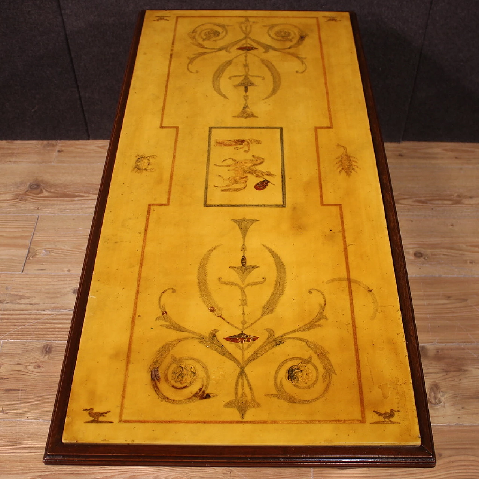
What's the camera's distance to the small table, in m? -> ~1.93 meters
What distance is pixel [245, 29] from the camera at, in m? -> ~2.49 meters
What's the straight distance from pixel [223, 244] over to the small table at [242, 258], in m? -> ~0.06 meters
